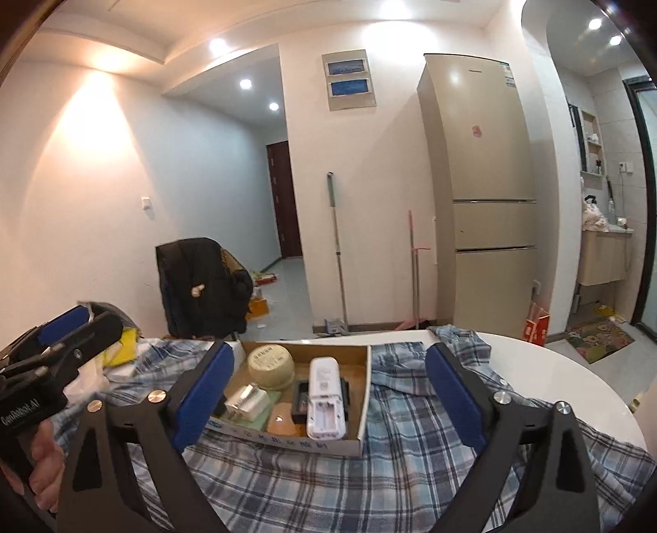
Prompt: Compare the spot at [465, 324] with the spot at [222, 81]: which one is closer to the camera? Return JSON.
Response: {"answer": "spot at [465, 324]"}

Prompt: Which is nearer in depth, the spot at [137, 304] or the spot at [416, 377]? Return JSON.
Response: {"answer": "spot at [416, 377]"}

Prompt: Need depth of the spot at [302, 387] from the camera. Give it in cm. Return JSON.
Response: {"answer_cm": 32}

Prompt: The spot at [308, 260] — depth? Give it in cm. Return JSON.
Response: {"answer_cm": 180}

